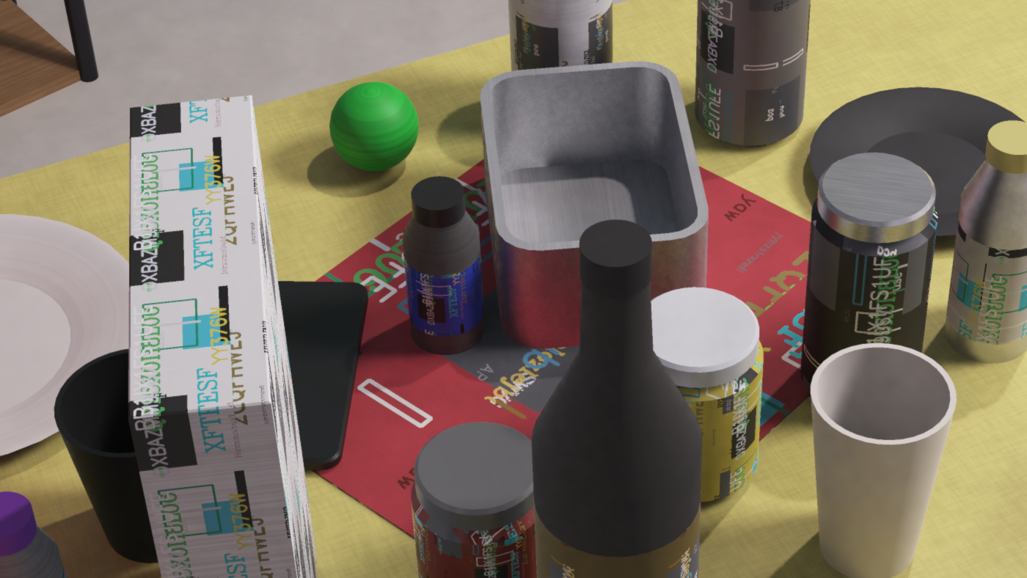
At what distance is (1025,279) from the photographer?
1.256m

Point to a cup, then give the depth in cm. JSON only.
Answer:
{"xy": [872, 472], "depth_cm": 111.2}

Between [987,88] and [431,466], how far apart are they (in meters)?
0.571

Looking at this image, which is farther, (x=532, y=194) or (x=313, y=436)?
(x=532, y=194)

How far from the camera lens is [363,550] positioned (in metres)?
1.206

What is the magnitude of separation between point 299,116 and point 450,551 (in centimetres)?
47.9

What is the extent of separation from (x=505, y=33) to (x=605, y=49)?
1.187 metres

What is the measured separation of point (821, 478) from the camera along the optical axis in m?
1.147

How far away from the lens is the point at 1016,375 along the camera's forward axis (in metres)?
1.288

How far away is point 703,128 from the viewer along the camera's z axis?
1457 millimetres

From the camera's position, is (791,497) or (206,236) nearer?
(206,236)

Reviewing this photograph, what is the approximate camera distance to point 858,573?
1.176 metres

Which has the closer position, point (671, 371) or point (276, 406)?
point (276, 406)

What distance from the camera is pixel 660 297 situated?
1.194 m

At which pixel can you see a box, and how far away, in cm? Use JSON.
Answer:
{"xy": [211, 350], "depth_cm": 88.4}

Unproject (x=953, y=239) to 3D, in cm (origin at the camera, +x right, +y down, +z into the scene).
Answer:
(26.9, -3.0, 137.8)

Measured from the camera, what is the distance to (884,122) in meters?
1.452

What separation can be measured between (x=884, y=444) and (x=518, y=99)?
402 millimetres

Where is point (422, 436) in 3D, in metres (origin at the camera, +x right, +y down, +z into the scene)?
(-0.051, 0.083, 1.266)
